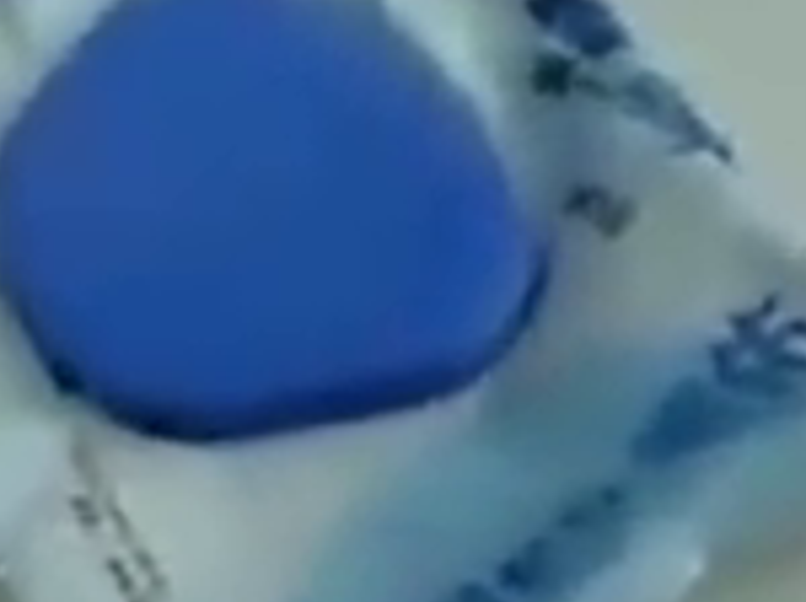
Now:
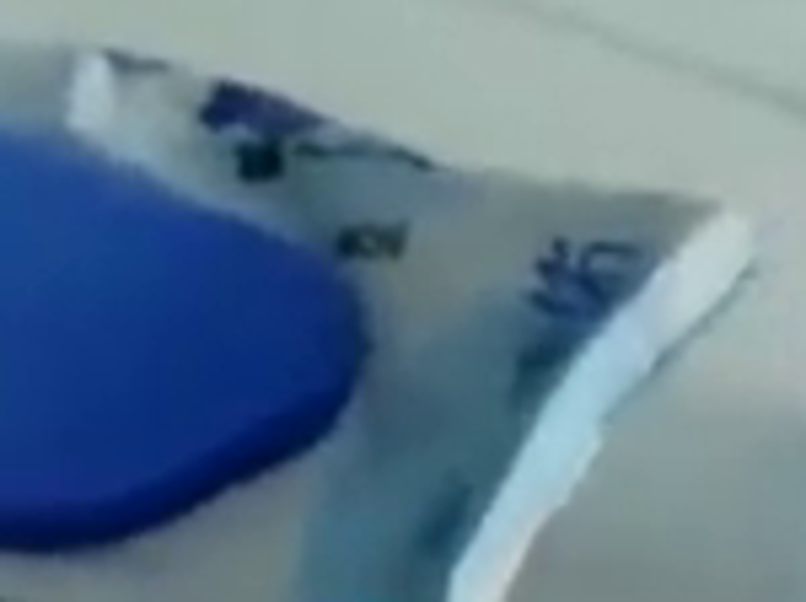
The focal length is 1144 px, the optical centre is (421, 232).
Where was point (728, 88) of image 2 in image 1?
out of view
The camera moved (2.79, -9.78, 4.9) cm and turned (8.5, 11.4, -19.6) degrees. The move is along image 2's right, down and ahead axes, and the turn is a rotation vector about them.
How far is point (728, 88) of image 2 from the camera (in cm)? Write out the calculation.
Match in image 1: out of view, so can't triangulate
Estimated depth: about 31.4 cm
